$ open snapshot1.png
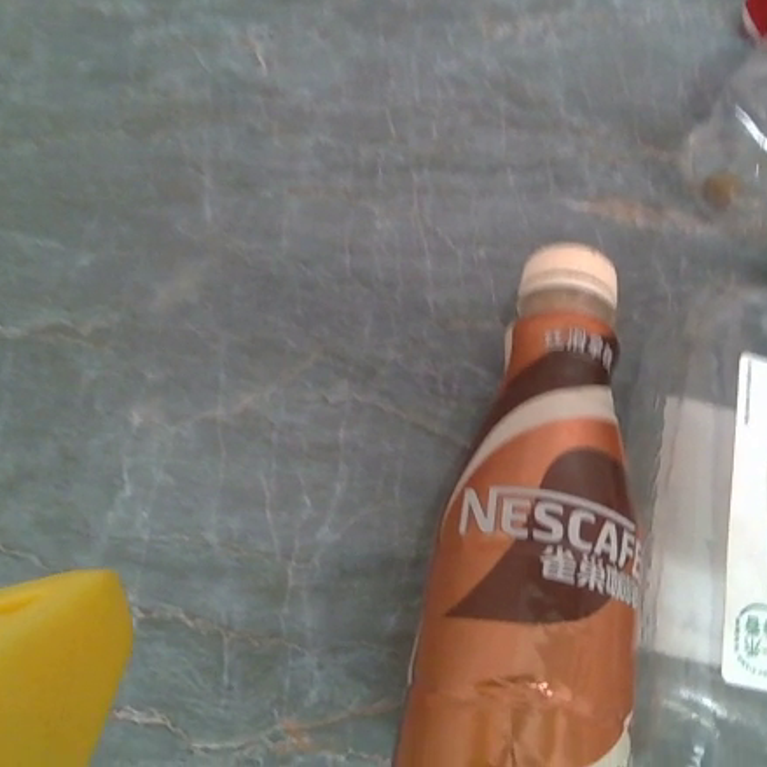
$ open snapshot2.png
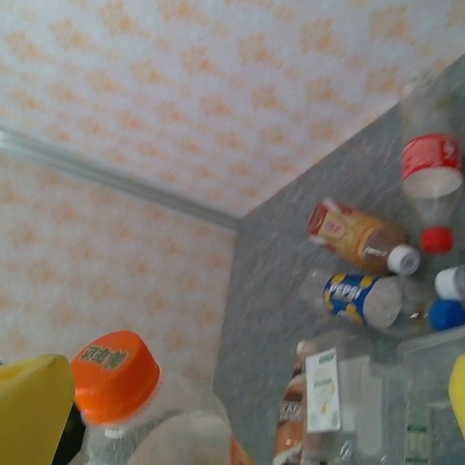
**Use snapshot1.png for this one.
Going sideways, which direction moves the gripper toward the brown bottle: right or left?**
Right

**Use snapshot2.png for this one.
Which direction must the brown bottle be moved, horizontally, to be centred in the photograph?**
Left

